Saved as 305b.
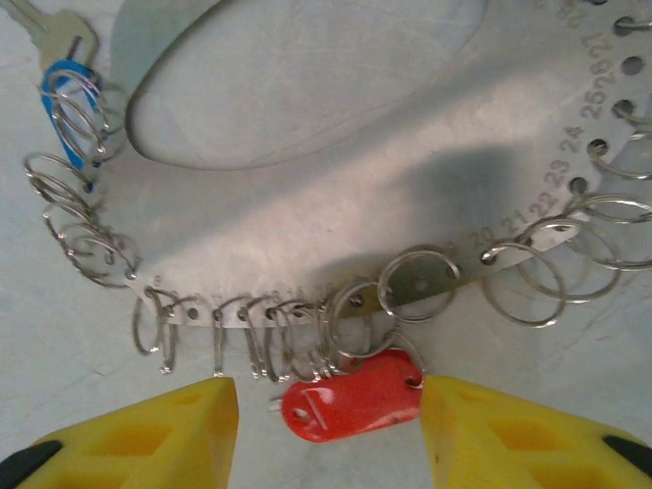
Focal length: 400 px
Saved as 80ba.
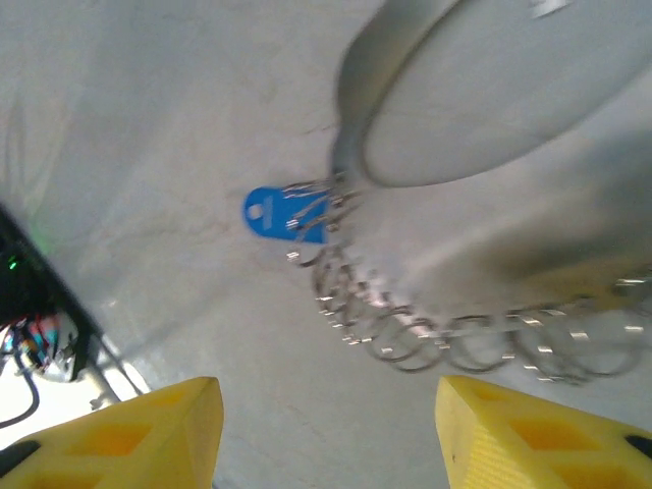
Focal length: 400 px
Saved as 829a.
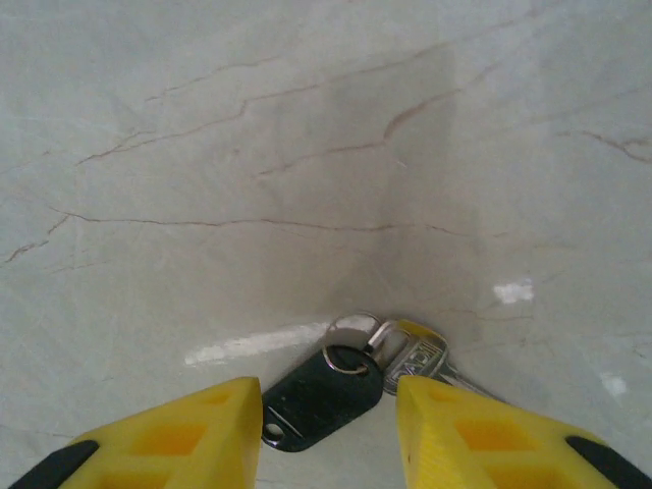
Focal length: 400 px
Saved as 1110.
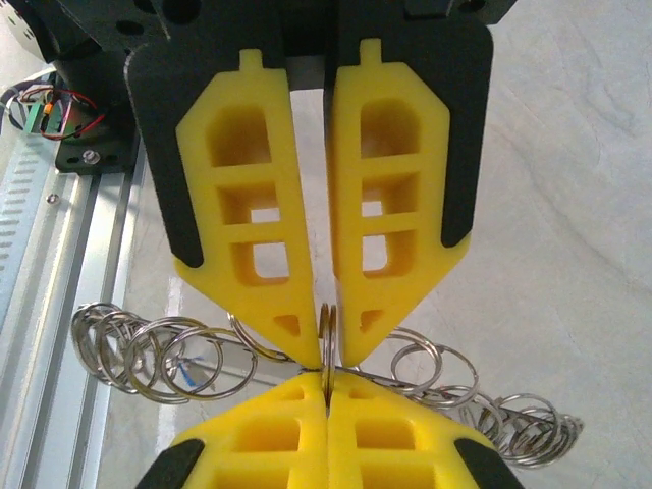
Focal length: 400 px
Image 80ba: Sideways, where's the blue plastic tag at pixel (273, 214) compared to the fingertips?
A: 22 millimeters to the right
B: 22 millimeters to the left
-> B
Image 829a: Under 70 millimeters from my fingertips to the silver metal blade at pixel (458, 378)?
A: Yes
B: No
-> A
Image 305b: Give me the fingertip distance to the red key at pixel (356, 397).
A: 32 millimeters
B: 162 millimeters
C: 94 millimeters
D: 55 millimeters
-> A
